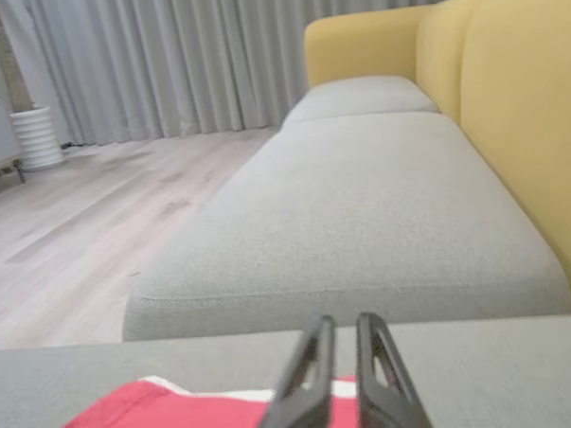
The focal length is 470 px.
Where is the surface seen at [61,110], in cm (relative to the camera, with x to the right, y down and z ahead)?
(-166.8, -75.4, 385.4)

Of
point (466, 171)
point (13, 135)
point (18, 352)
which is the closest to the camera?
point (18, 352)

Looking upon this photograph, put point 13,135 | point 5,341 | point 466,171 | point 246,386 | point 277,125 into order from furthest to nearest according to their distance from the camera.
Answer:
1. point 277,125
2. point 13,135
3. point 5,341
4. point 466,171
5. point 246,386

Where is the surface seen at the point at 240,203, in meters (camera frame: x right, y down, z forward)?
(-0.070, -0.015, 0.771)

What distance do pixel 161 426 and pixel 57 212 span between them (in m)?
2.23

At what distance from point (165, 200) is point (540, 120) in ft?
5.69

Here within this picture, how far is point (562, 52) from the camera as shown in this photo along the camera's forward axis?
63.9 centimetres

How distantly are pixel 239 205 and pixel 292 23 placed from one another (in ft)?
9.64

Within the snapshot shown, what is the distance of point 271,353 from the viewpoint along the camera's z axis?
0.36 meters

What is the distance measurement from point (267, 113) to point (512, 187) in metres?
2.92

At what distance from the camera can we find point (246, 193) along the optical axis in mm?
818

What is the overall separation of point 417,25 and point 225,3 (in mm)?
1504

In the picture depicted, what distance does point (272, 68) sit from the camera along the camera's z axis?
11.562 ft

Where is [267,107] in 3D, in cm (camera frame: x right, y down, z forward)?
(-12.0, -76.1, 361.3)

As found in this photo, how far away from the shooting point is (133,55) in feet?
11.97

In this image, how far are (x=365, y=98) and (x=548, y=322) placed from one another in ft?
5.11

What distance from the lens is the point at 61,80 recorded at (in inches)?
148.47

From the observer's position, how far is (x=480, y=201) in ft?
2.19

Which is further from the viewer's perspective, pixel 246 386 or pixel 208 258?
pixel 208 258

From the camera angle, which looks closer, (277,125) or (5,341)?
(5,341)

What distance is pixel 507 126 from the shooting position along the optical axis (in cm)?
90.2

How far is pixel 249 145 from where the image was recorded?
10.190 feet

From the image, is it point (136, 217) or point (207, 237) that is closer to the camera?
point (207, 237)
